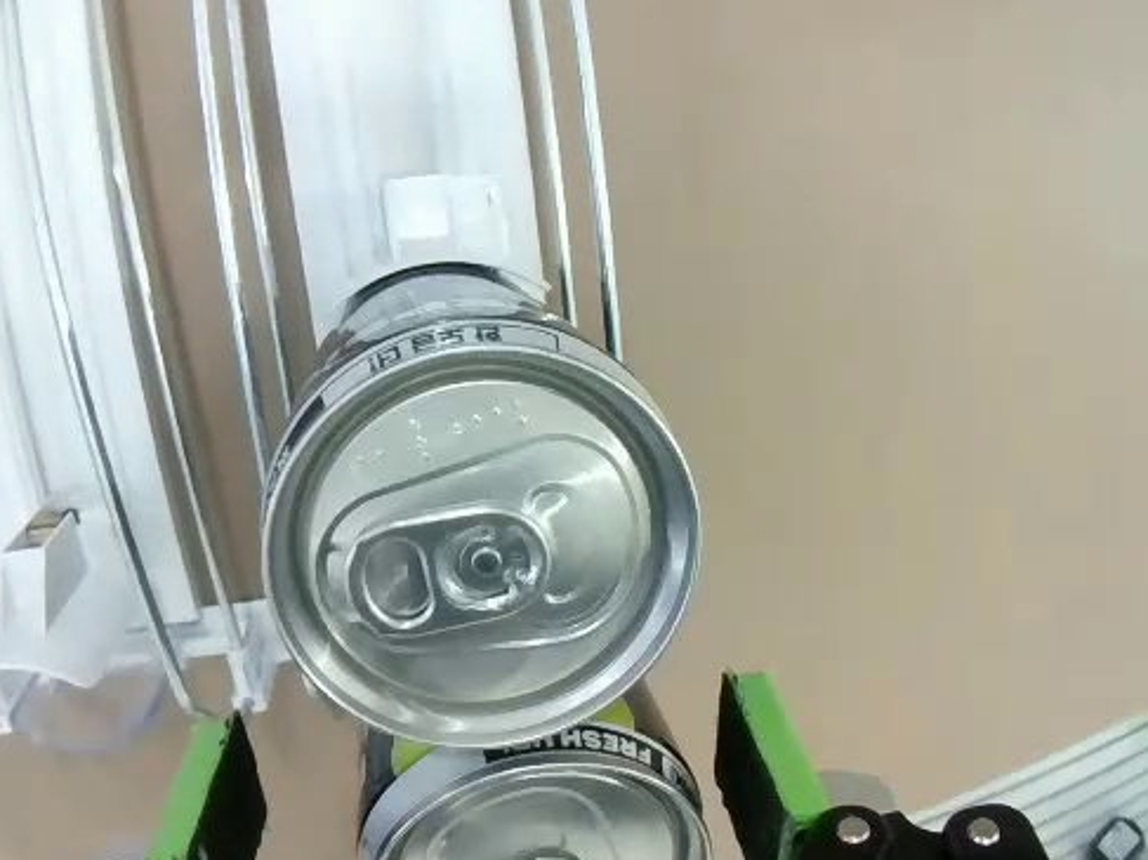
The can near column 479, row 498 — how wide is it in reality, in cm?
=> about 5.5 cm
